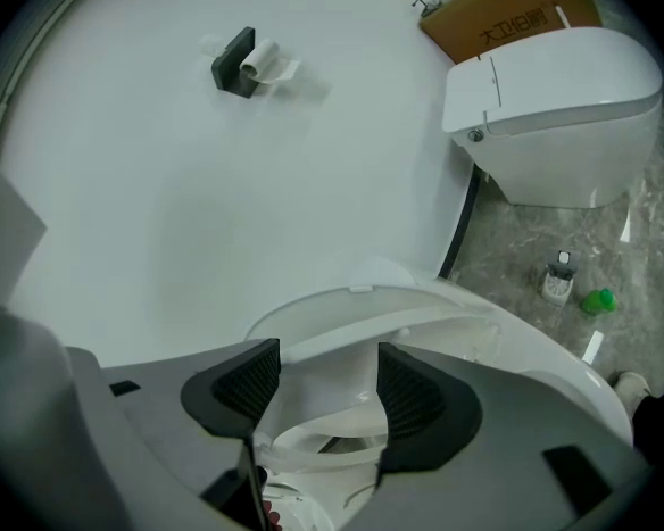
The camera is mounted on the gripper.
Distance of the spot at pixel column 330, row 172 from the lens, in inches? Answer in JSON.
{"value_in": 17.5}
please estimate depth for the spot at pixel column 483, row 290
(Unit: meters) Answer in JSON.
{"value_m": 0.591}
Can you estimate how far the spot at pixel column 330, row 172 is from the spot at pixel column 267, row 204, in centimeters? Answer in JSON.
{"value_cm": 19.4}
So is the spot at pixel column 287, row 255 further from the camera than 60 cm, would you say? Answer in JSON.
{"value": false}
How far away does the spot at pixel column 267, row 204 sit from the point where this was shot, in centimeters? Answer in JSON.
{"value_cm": 41.5}
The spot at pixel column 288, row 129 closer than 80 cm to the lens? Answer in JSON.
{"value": true}
